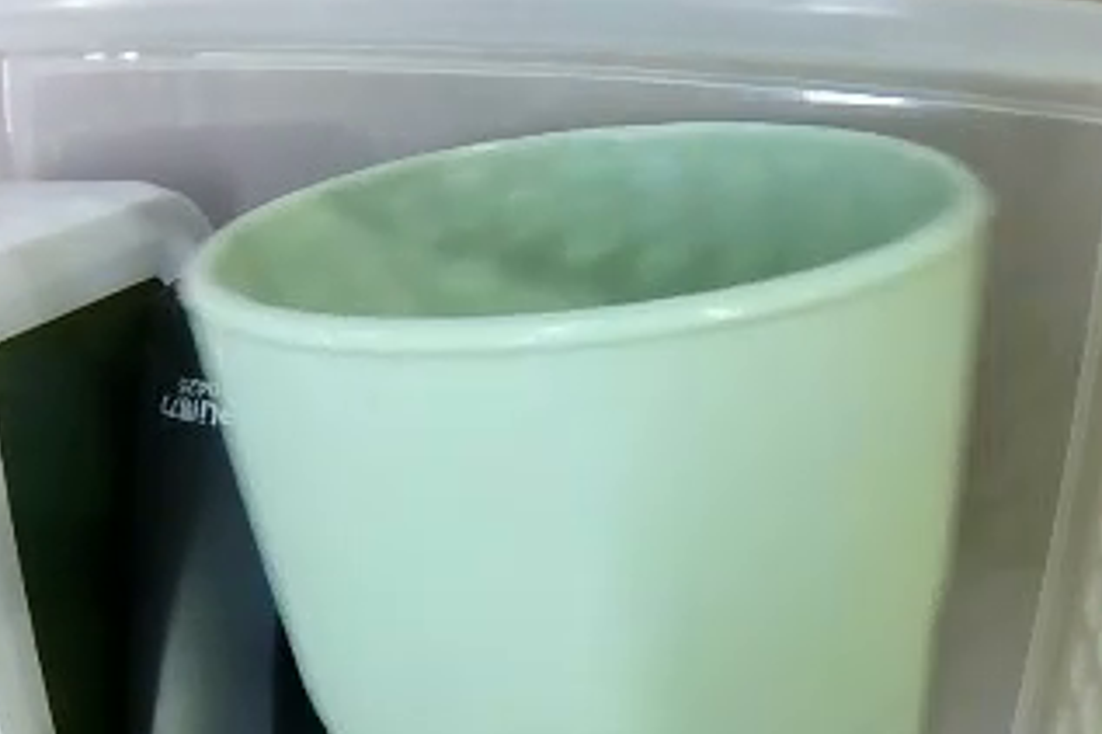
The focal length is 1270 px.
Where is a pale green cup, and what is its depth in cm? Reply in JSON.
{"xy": [599, 408], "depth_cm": 10.1}
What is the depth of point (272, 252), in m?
0.126
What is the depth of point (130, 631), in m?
0.173
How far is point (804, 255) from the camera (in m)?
0.129
